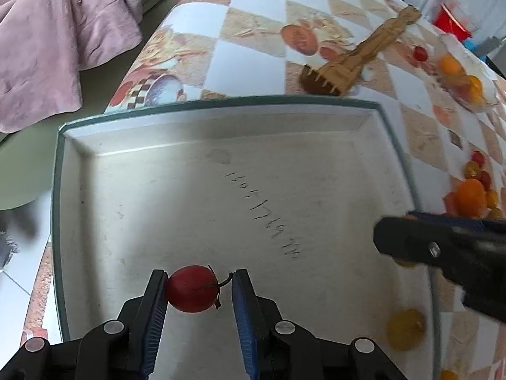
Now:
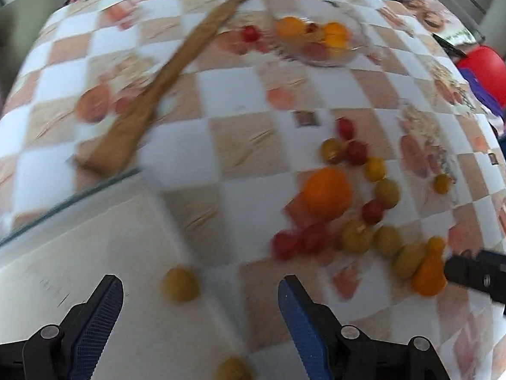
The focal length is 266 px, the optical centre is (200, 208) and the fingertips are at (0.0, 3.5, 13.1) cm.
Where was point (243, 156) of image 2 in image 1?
[421, 144]
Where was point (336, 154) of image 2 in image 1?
[475, 174]
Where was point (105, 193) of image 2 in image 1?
[334, 111]
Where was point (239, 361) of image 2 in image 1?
[421, 314]
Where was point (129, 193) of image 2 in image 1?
[348, 124]
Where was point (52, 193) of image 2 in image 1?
[255, 91]
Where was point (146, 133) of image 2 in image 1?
[354, 86]
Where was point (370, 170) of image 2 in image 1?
[490, 198]
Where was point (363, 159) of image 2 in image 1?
[487, 188]
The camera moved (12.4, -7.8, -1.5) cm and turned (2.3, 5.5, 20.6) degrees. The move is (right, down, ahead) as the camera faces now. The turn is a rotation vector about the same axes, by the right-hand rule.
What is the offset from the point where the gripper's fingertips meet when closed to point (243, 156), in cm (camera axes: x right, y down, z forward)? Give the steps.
Match in image 1: (421, 144)
Lens distortion: too large to triangulate
Depth by eye ≈ 21.8 cm
Right of the camera ≈ 3.6 cm
Down from the camera ≈ -4.4 cm
Offset = (right, down, depth) - fingertips = (3.6, -4.4, 21.8) - (0.0, 3.5, 13.1) = (3.6, -7.9, 8.7) cm
If I closed now, would that point be between the fingertips? no
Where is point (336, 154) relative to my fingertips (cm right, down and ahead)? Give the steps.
Match in image 1: (475, 174)
Lens distortion: too large to triangulate
Depth by eye ≈ 20.1 cm
Right of the camera ≈ 11.5 cm
Down from the camera ≈ -4.6 cm
Offset = (right, down, depth) - fingertips = (11.5, -4.6, 20.1) - (0.0, 3.5, 13.1) = (11.5, -8.1, 7.0) cm
If I closed now, would that point be between the fingertips? no
